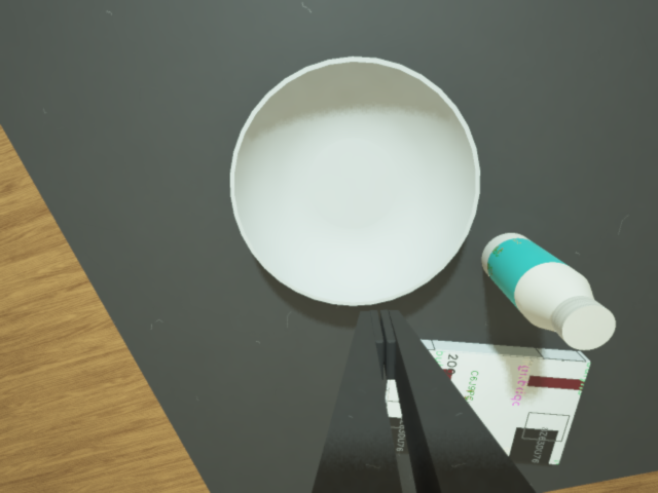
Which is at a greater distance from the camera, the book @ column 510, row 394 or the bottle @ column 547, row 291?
The book
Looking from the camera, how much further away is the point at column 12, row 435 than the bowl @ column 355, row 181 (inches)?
Roughly 42.2 inches
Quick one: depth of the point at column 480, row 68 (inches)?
Roughly 11.7 inches
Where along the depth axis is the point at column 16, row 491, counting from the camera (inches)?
Roughly 58.6 inches
